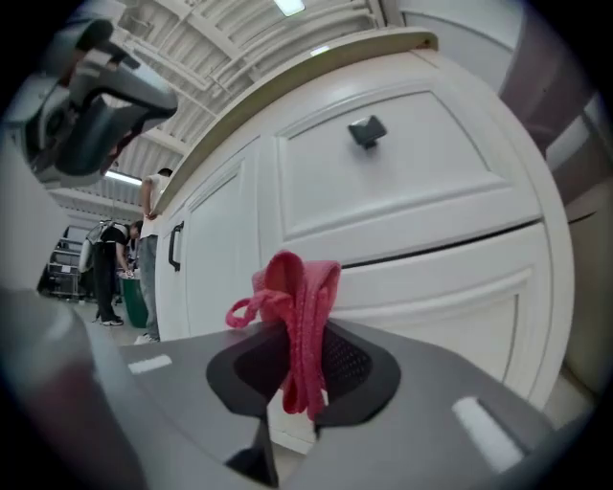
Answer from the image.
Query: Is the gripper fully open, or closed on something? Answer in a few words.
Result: Closed on something
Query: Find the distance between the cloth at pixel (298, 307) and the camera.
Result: 3.6 in
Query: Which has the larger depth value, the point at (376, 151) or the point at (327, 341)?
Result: the point at (376, 151)
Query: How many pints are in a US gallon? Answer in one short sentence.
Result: There are 8 pints in a US gallon.
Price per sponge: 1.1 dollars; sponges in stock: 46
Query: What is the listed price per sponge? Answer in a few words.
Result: 1.1 dollars
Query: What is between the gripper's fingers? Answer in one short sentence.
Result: A pink cloth is between the gripper's fingers.
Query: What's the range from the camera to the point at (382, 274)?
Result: 3.9 in
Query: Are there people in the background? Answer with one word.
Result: Yes
